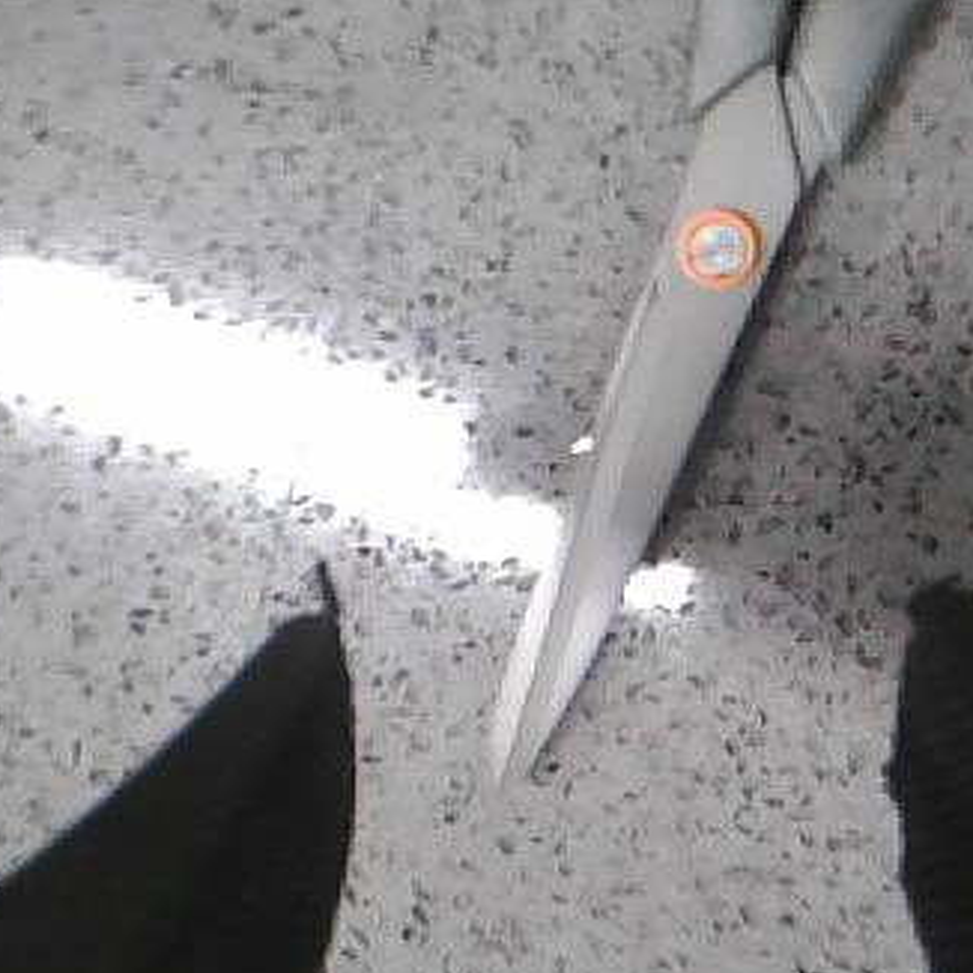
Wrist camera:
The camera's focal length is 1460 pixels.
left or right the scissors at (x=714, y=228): Right
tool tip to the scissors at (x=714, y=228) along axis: 3.4 inches
